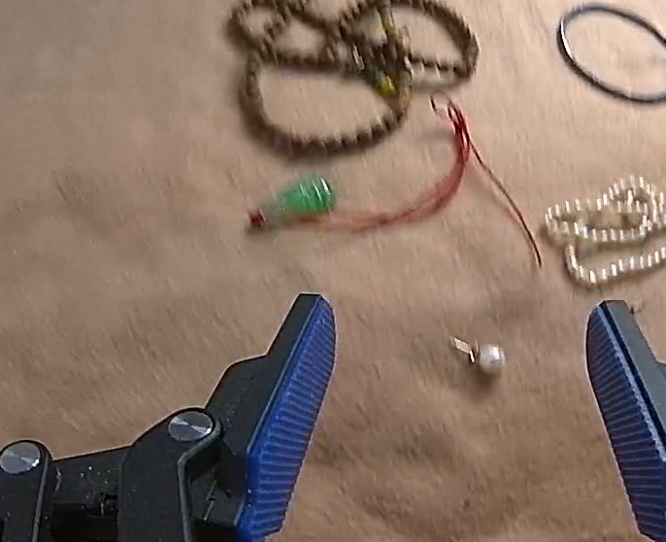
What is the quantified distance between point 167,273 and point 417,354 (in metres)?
0.091

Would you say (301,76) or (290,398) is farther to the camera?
(301,76)

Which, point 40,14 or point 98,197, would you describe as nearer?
point 98,197

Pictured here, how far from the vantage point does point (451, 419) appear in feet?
0.618

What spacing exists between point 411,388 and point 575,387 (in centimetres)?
5.6

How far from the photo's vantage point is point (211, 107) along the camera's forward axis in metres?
0.241

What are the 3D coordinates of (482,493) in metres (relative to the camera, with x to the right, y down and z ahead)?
(0.044, 0.072, 0.178)

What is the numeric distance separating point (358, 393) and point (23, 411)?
11.8 cm

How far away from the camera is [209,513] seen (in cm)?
7.6

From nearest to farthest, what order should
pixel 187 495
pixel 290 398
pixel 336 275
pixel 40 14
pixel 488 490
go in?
pixel 187 495 < pixel 290 398 < pixel 488 490 < pixel 336 275 < pixel 40 14

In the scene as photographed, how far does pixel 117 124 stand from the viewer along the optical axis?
9.34 inches

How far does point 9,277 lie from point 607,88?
0.271m

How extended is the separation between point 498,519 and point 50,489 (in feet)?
0.459

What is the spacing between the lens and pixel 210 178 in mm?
227

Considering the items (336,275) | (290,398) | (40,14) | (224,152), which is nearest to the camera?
(290,398)

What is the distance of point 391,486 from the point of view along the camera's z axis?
180 millimetres

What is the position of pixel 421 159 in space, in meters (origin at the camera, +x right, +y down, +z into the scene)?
(0.035, -0.044, 0.231)

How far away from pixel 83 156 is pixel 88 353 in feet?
0.271

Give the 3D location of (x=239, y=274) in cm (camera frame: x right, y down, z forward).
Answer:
(-3.3, 0.2, 21.0)

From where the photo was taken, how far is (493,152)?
23.1 centimetres

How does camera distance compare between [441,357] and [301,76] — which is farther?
[301,76]

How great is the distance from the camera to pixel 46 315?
0.202 metres

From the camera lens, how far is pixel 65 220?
21.8cm
